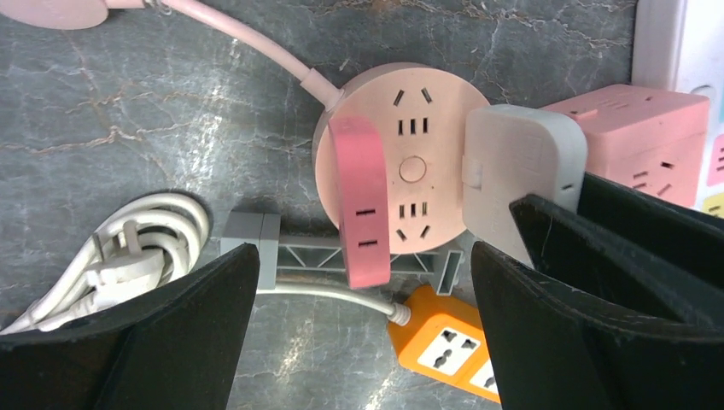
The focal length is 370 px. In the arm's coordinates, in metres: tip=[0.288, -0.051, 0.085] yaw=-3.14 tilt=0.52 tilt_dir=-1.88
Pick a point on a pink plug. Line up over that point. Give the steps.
Pink plug: pixel (353, 131)
Spot straight below the gripper: (363, 252)
Offset right in the image ≈ -0.003 m
Offset up in the image ≈ 0.049 m
Image right, in the arm's axes = (cos(yaw), sin(yaw)) = (cos(-3.14), sin(-3.14)) = (-1.000, -0.002)
Image up, in the arm's axes = (-sin(yaw), cos(yaw)) = (0.002, -1.000)
Move = offset right * image right + offset up * image up = -0.003 * (-1.000, -0.002) + 0.049 * (0.002, -1.000) = (0.003, -0.049) m
Target = tip + move = (0.288, -0.051) + (0.003, -0.049) = (0.291, -0.100) m
Distance to move = sqrt(0.003^2 + (-0.049)^2) = 0.049 m
Lined up to begin with (within 0.02 m)? 0.049 >= 0.02, so no
